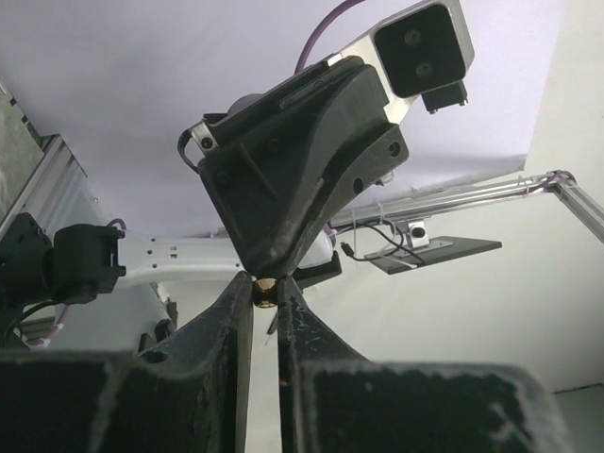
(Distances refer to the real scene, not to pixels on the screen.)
What's the spatial distance between the point at (126, 127) and the point at (48, 218)? No need to be exact.
=> 196 mm
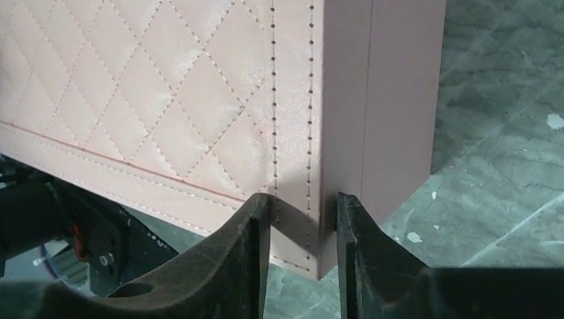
What's the spatial distance between the point at (522, 113) and the point at (360, 137)? No need to be exact.
=> 90 mm
